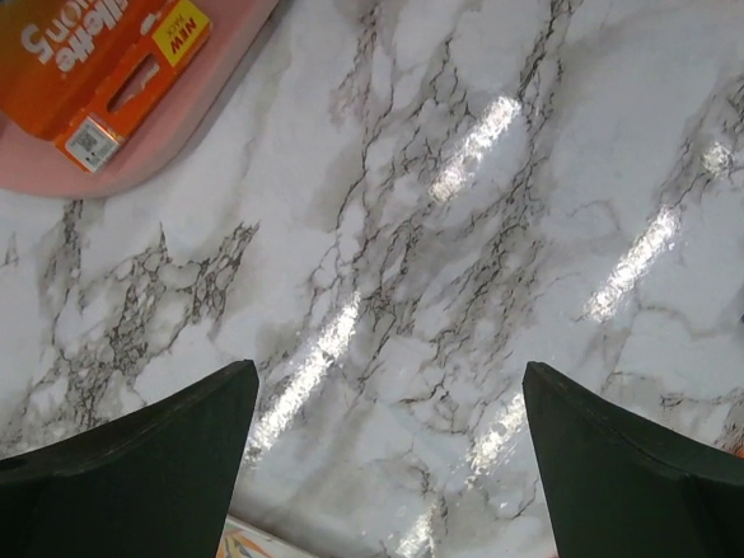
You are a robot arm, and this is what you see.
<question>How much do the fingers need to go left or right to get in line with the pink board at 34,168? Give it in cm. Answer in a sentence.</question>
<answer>The off-center distance of the pink board at 34,168 from the gripper centerline is 19 cm to the left.</answer>
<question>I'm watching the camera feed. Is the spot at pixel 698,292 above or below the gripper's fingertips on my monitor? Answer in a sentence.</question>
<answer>The spot at pixel 698,292 appears above the gripper's fingertips in the 2D image.</answer>
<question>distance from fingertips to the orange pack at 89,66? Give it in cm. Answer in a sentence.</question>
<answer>The orange pack at 89,66 is located 22 cm from the end effector's fingertips.</answer>
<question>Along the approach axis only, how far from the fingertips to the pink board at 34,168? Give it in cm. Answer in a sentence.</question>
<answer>Along where the gripper points, the separation between its tips and the pink board at 34,168 is 15 cm.</answer>
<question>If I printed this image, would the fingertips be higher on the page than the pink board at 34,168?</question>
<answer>No.</answer>
